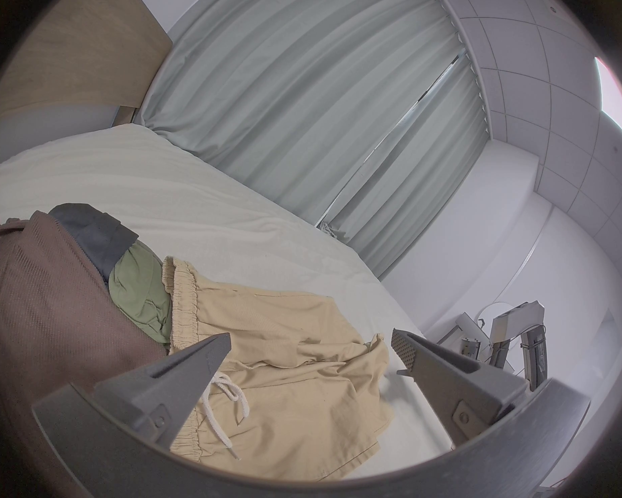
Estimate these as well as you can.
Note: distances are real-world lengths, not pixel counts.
What's the straight distance from the spot at pixel (300, 333) over to the spot at pixel (383, 364)?
Best guess: 25.6 centimeters.
Please report the distance between the lens and the spot at pixel (393, 304).
109.0 centimeters from the camera.
closest to cam between the spot at pixel (384, 400) and the spot at pixel (269, 158)?
The spot at pixel (384, 400) is closer.
If you stretched a string from the spot at pixel (393, 304) straight to the spot at pixel (269, 158), how long would it be?
That's roughly 125.1 centimeters.
How far off is the spot at pixel (280, 141) from whoever took this picture?
The spot at pixel (280, 141) sits about 95.8 centimeters away.
